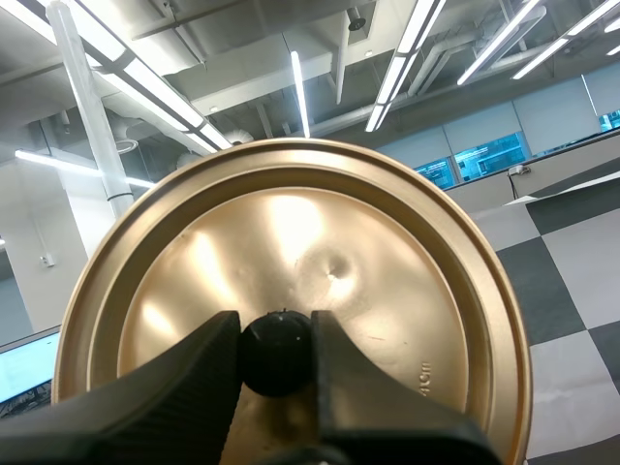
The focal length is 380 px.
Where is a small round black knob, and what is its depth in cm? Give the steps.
Pixel: (274, 356)
Opposite edges: (274, 312), (274, 396)
Apparent size = 396 − 312 = 84 px
Physical size ≈ 2.6 cm
Depth = focal length × physical size ÷ apparent size = 380 × 2.6 ÷ 84 = 11.8 cm
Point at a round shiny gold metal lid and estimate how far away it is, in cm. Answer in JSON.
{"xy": [302, 225], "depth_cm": 15.7}
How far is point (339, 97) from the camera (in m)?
5.04
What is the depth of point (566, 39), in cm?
440.0
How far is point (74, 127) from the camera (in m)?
4.05
